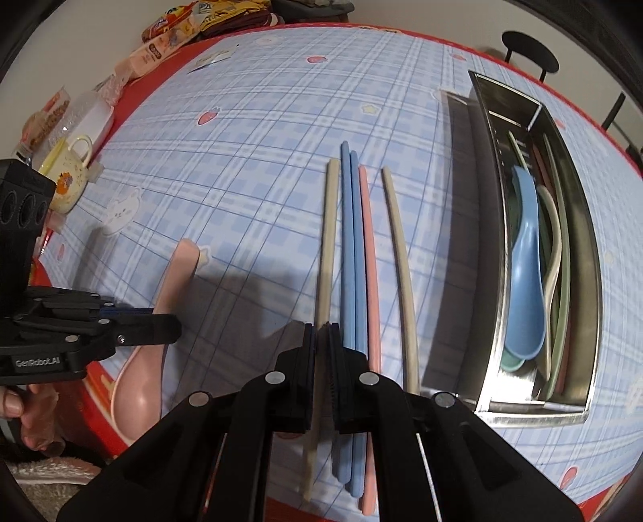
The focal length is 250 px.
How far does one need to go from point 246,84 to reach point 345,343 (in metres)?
0.302

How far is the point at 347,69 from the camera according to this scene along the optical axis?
0.723 feet

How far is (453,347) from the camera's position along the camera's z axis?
0.119 m

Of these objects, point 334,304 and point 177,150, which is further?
point 177,150

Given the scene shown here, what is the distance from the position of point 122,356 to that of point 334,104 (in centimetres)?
28.4

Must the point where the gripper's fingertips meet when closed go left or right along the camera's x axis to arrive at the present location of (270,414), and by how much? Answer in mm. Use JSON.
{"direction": "left", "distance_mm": 17}

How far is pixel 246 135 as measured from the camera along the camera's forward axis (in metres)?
0.193

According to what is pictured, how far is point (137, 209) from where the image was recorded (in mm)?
184

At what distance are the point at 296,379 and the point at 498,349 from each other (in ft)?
0.273

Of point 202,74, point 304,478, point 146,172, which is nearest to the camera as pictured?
point 304,478

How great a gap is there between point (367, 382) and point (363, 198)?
11.2 centimetres

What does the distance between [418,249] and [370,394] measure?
0.096m

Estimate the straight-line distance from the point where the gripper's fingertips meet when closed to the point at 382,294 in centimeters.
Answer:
4.0

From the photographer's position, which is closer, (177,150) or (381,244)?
(381,244)

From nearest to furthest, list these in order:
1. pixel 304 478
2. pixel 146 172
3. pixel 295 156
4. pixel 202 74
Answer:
pixel 304 478, pixel 295 156, pixel 146 172, pixel 202 74

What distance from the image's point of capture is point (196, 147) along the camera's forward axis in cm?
19.9

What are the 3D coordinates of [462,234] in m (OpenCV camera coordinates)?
(0.092, -0.021, 0.140)

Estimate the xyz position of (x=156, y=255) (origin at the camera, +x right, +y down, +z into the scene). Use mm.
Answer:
(-128, -9, 163)

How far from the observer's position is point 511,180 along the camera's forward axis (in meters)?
0.148

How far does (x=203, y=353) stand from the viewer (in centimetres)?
13.4

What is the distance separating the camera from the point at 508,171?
15.2 centimetres

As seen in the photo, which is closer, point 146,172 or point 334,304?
point 334,304

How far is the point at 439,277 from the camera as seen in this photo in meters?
0.133

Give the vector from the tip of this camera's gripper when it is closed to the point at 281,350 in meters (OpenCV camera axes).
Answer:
(-0.023, 0.010, 0.001)

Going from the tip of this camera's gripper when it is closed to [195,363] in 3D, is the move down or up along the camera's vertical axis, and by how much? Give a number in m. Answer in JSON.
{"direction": "down", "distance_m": 0.024}

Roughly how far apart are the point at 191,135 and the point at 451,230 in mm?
258

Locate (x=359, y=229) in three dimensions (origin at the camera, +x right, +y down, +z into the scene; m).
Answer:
(0.024, -0.022, 0.144)
